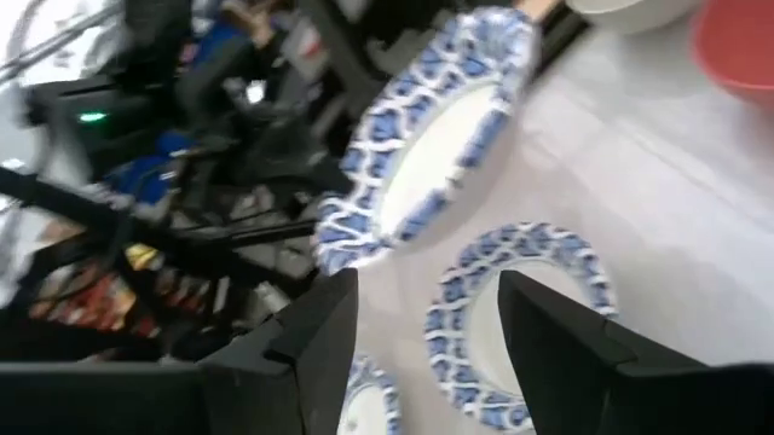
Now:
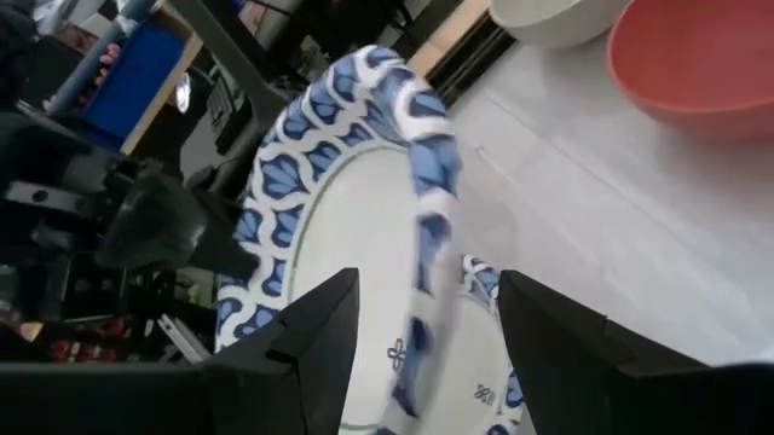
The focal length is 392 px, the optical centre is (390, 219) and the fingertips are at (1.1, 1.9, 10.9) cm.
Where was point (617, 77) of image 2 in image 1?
[702, 58]
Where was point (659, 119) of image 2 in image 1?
[743, 98]
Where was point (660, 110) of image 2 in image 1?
[745, 89]
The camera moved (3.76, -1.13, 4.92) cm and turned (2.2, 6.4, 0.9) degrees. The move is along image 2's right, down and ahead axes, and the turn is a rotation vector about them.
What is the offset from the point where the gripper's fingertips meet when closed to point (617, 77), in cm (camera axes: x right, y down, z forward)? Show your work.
In image 1: (702, 58)
Lens distortion: small, but there's too little parallax to triangulate reliably
Depth by eye: about 26.0 cm
Right of the camera: about 15.2 cm
Down from the camera: about -9.6 cm
Offset = (right, down, depth) - fingertips = (15.2, -9.6, 26.0) - (1.1, 1.9, 10.9) = (14.1, -11.5, 15.1) cm
Between the fingers? no
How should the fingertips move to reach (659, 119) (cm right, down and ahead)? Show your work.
In image 1: (743, 98)
Lens distortion: small
Without the rotation = (743, 98) rotated by (-2.2, -6.4, -0.9) degrees = (666, 119)
Parallax in x = 666 - 659 = 7 px, too small to triangulate
Depth by eye: about 24.4 cm
Right of the camera: about 17.0 cm
Down from the camera: about -6.4 cm
Offset = (right, down, depth) - fingertips = (17.0, -6.4, 24.4) - (1.1, 1.9, 10.9) = (15.9, -8.3, 13.5) cm
Between the fingers? no
